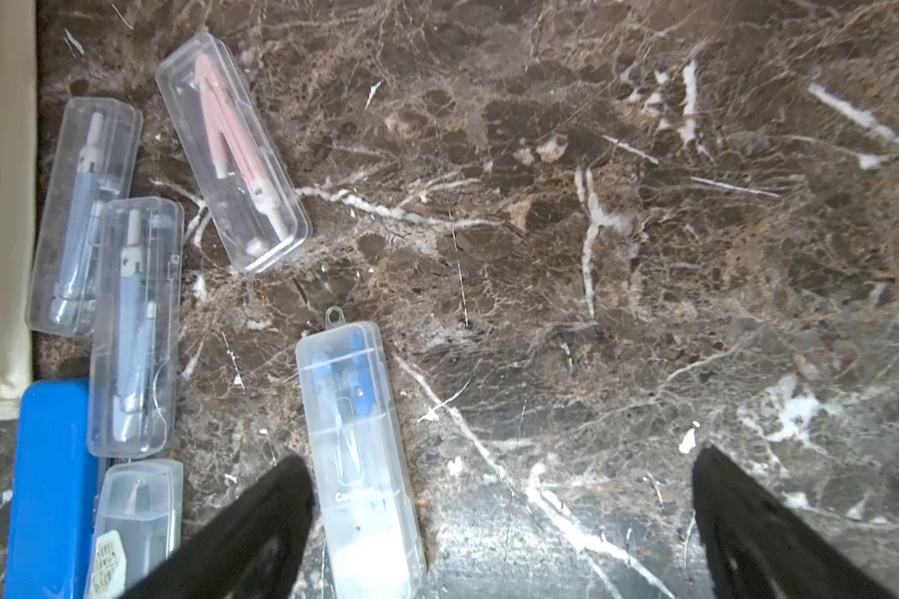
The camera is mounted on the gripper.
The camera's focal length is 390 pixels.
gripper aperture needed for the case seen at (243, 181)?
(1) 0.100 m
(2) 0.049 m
(2)
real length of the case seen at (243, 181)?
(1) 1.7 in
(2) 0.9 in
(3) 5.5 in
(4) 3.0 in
(3)
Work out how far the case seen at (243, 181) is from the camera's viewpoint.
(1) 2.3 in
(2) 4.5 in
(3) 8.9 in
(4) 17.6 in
(3)
